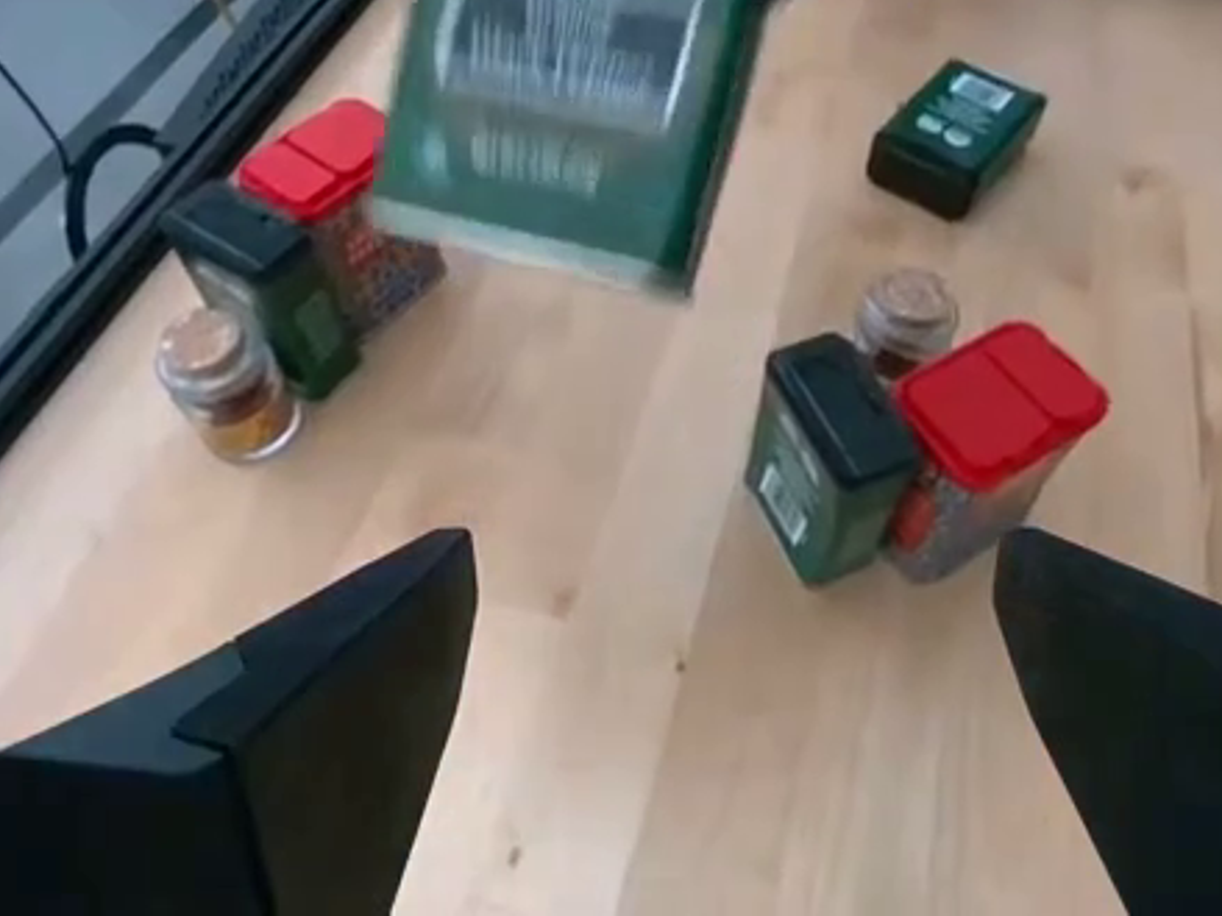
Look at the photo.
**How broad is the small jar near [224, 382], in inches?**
1.5 inches, roughly.

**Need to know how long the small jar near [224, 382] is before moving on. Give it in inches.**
It's 2.5 inches long.

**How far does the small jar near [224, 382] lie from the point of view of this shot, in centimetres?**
34.1 centimetres from the camera.

